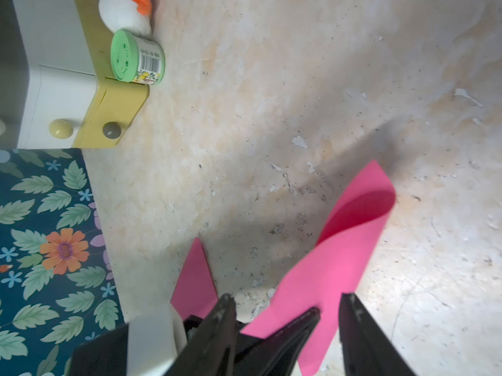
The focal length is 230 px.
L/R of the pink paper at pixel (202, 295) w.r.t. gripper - left
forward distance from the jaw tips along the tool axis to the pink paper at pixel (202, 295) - 7 in
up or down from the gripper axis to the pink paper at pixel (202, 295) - down
